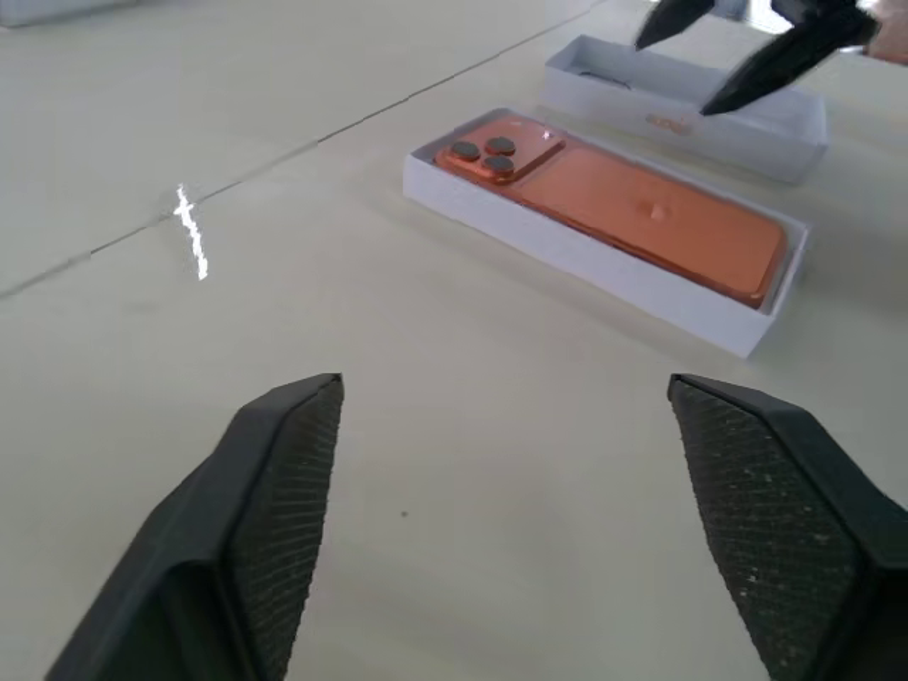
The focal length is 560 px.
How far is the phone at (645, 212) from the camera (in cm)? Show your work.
Physical span ≈ 16.1 cm
Opposite edges: (465, 134), (776, 269)
Span in pixels = sqrt((776 - 465)^2 + (269 - 134)^2) = 339 px
Distance = focal length * physical span / span in pixels = 560 * 16.1 / 339 = 26.6 cm
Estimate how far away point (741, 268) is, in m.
0.23
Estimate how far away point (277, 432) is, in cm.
7.2
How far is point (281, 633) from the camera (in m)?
0.07
